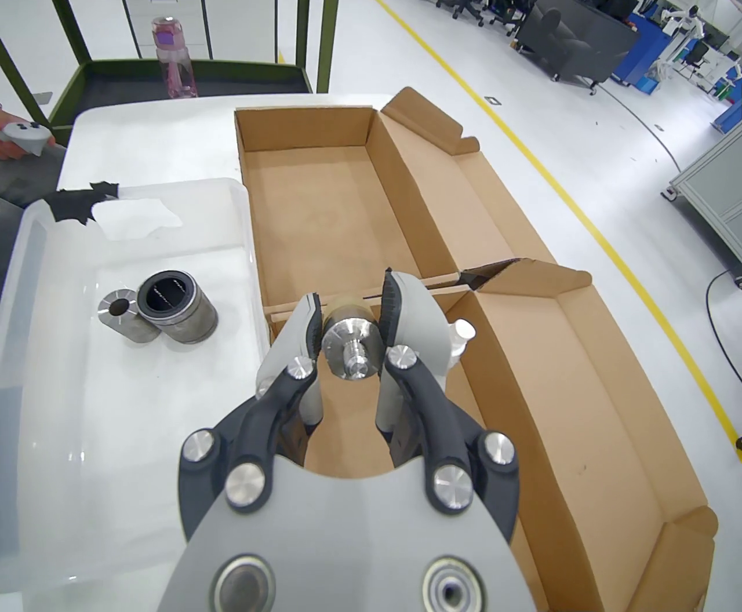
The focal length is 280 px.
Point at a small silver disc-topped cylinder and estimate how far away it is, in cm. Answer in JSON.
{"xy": [122, 316], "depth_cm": 24.8}
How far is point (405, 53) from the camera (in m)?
2.19
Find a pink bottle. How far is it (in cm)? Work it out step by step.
Position in the image: (171, 57)
Endpoints: (159, 62), (189, 54)
Size in the image = √((189 − 159)² + (62 − 54)²) = 31 px
Physical size ≈ 7.4 cm
Distance = focal length × physical size ÷ size in the image = 280 × 7.4 ÷ 31 = 66.8 cm
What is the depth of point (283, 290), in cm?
33.8
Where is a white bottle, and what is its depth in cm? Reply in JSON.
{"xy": [461, 334], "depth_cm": 19.0}
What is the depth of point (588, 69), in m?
2.66
